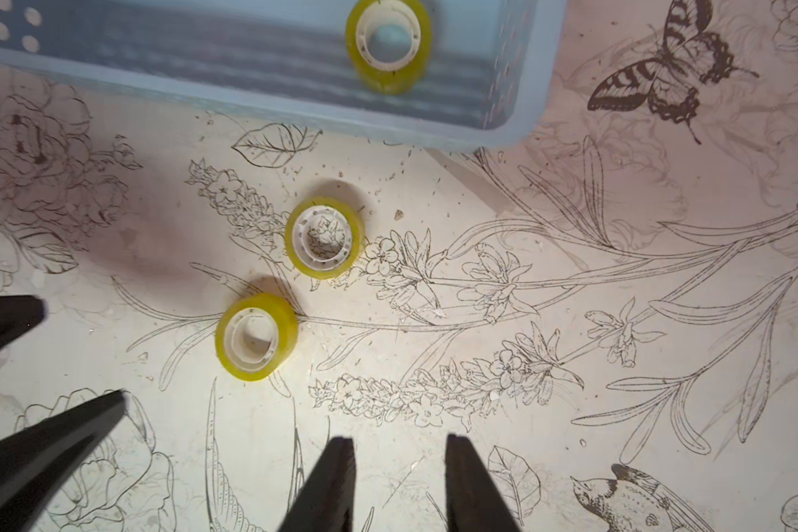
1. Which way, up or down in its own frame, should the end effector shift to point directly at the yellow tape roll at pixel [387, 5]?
up
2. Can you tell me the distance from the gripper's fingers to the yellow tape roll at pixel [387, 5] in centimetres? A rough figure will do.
21 cm
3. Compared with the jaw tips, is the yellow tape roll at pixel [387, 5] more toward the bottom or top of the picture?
top
